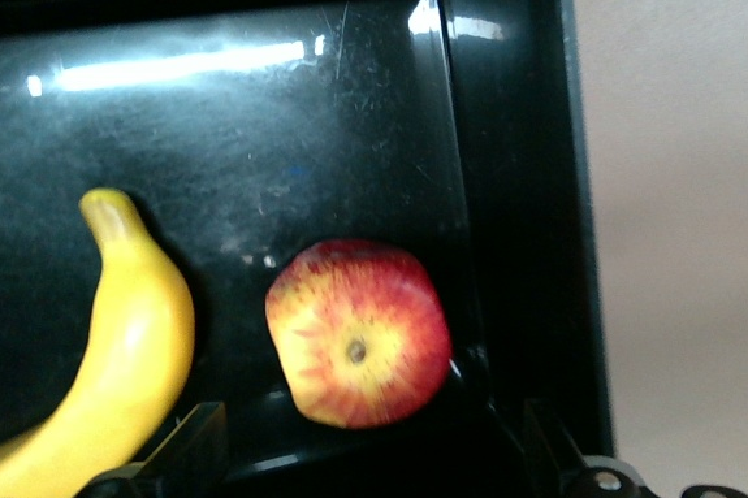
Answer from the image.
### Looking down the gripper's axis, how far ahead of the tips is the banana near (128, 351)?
Around 0.023 m to go.

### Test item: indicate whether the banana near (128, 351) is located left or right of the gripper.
left

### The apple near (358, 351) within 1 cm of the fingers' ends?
no

